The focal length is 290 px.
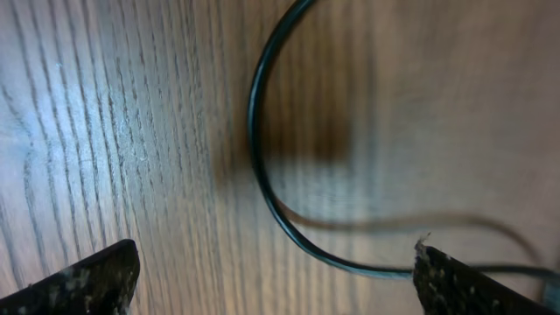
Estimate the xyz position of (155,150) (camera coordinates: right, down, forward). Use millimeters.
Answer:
(-57, -4, 130)

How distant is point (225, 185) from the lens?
0.139 metres

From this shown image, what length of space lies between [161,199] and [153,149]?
25 millimetres

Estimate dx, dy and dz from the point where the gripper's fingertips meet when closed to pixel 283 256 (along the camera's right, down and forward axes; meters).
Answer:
(0.003, 0.020, 0.060)

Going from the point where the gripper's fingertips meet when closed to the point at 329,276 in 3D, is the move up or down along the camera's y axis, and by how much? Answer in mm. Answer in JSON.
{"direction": "down", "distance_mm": 35}

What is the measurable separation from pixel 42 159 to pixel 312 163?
0.123 metres

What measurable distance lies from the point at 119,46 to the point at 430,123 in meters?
0.144

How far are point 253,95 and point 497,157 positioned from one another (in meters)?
0.132

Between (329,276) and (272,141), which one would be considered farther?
(329,276)

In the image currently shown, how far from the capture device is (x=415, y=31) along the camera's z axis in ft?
0.407

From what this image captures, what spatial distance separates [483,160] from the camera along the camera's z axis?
0.488 feet

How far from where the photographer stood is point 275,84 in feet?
0.412

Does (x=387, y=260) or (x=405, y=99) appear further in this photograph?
(x=387, y=260)

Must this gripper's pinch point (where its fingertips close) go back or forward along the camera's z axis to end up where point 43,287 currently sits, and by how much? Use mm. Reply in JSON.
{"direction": "back", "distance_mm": 33}

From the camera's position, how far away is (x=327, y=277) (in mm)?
164

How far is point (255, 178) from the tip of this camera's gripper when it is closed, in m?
0.051

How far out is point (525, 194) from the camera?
15.9 cm

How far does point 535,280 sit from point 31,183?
0.955 feet

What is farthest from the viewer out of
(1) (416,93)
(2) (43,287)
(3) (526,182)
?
(3) (526,182)

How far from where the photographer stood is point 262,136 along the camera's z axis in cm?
13.2

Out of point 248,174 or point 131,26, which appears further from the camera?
point 248,174

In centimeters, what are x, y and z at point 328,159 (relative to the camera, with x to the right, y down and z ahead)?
(2.3, 0.1, 14.0)

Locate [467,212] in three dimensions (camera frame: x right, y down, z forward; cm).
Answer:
(10.5, 3.0, 15.8)

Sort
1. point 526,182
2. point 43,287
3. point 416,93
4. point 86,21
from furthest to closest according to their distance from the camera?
point 526,182
point 416,93
point 86,21
point 43,287

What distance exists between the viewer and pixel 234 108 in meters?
0.127

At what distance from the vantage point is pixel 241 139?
13.2cm

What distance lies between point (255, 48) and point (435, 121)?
3.65 inches
